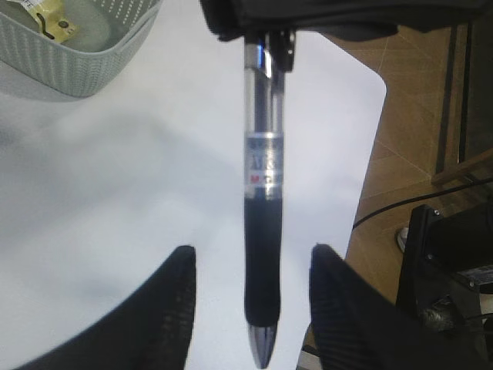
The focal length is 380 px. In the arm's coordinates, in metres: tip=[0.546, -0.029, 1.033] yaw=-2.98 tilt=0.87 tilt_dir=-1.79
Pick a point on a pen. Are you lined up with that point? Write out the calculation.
Pen: pixel (263, 231)
Spot straight below the gripper: (254, 272)
Error right in the image ≈ -0.008 m (as if seen from straight overhead; perspective puts the point's pixel right of the landing spot)
Error up in the image ≈ 0.006 m
Image right, in the arm's axes = (cos(yaw), sin(yaw)) = (cos(-2.98), sin(-2.98)) = (-0.987, -0.161)
Image up, in the arm's axes = (-sin(yaw), cos(yaw)) = (0.161, -0.987)
Move = error right · image right + error up · image up = -0.008 · (-0.987, -0.161) + 0.006 · (0.161, -0.987) = (0.009, -0.005) m
New position = tip + move = (0.546, -0.029) + (0.009, -0.005) = (0.555, -0.034) m
Length of the move = √(0.009² + (-0.005)²) = 0.010 m
Lined up (within 0.02 m)? 0.010 < 0.02, so yes
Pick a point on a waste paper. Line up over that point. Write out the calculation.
Waste paper: pixel (45, 11)
Spot straight below the gripper: (254, 272)
Error right in the image ≈ -0.133 m
Error up in the image ≈ 0.320 m
Image right, in the arm's axes = (cos(yaw), sin(yaw)) = (cos(-2.98), sin(-2.98)) = (-0.987, -0.161)
Image up, in the arm's axes = (-sin(yaw), cos(yaw)) = (0.161, -0.987)
Move = error right · image right + error up · image up = -0.133 · (-0.987, -0.161) + 0.320 · (0.161, -0.987) = (0.183, -0.294) m
New position = tip + move = (0.546, -0.029) + (0.183, -0.294) = (0.729, -0.323) m
Length of the move = √(0.183² + (-0.294)²) = 0.346 m
Lined up before moving (within 0.02 m)? 0.346 ≥ 0.02, so no
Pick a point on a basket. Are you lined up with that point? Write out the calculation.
Basket: pixel (85, 66)
Spot straight below the gripper: (254, 272)
Error right in the image ≈ -0.077 m
Error up in the image ≈ 0.216 m
Image right, in the arm's axes = (cos(yaw), sin(yaw)) = (cos(-2.98), sin(-2.98)) = (-0.987, -0.161)
Image up, in the arm's axes = (-sin(yaw), cos(yaw)) = (0.161, -0.987)
Move = error right · image right + error up · image up = -0.077 · (-0.987, -0.161) + 0.216 · (0.161, -0.987) = (0.111, -0.201) m
New position = tip + move = (0.546, -0.029) + (0.111, -0.201) = (0.657, -0.230) m
Length of the move = √(0.111² + (-0.201)²) = 0.230 m
Lined up (within 0.02 m)? 0.230 ≥ 0.02, so no
